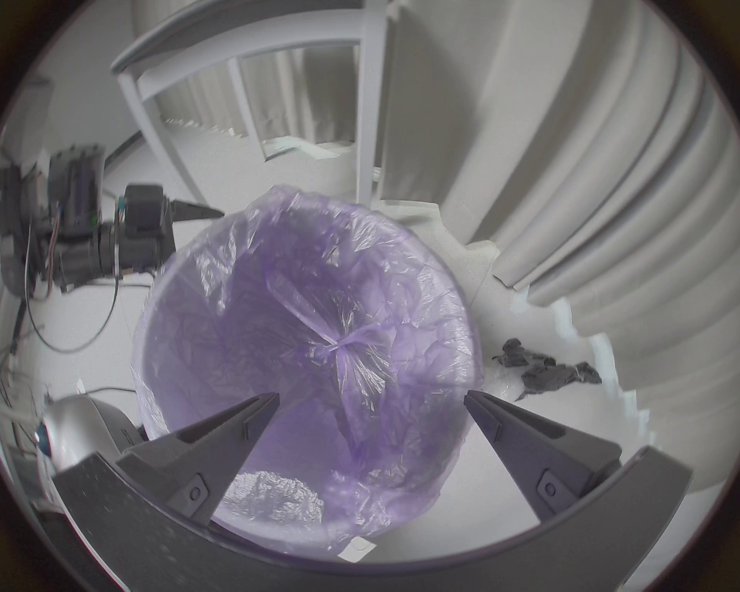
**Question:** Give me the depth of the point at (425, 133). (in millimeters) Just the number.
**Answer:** 307

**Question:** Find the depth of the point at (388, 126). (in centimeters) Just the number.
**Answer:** 30.2

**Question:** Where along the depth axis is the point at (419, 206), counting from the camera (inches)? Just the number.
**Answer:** 19.4

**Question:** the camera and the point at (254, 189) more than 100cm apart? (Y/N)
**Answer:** N

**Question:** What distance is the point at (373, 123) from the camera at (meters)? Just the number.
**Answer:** 0.215

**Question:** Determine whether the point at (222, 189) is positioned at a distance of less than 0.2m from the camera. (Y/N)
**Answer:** N

